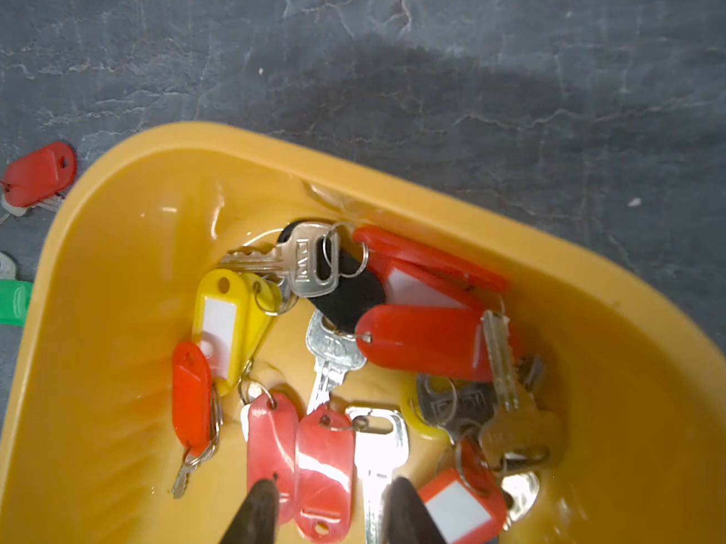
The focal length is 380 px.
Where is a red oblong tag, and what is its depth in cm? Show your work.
Pixel: (326, 446)
Edge pixels: (296, 474), (353, 475)
Apparent size = √((353 - 296)² + (475 - 474)²) = 57 px
Physical size ≈ 2.1 cm
Depth = focal length × physical size / apparent size = 380 × 2.1 / 57 = 14.0 cm
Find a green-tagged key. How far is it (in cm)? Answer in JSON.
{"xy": [3, 297], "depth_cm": 19.8}
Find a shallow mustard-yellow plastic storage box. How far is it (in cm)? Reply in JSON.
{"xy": [661, 523], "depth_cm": 7.7}
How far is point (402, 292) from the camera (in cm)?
12.6
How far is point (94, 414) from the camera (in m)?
0.13
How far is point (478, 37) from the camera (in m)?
0.12
